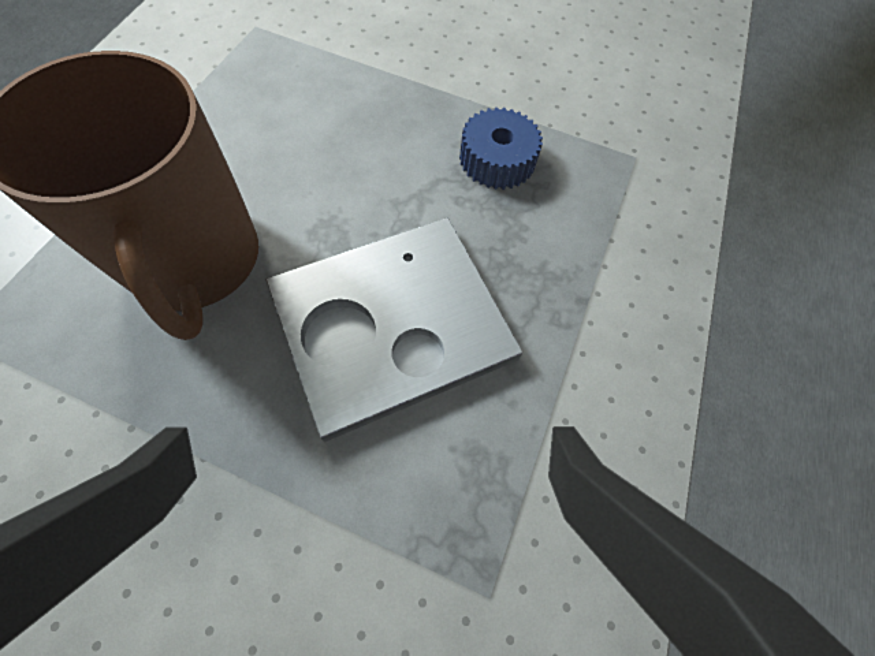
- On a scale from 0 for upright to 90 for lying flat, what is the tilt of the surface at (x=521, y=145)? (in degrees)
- 89°
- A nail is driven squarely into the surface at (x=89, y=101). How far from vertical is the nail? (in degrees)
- 89°
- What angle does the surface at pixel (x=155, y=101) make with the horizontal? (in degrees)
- 89°
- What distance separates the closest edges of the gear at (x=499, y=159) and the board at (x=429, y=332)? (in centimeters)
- 4.6 centimeters
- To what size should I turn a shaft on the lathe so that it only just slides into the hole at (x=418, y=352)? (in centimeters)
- 3.0 centimeters
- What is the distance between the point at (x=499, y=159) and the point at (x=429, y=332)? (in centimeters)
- 13.3 centimeters
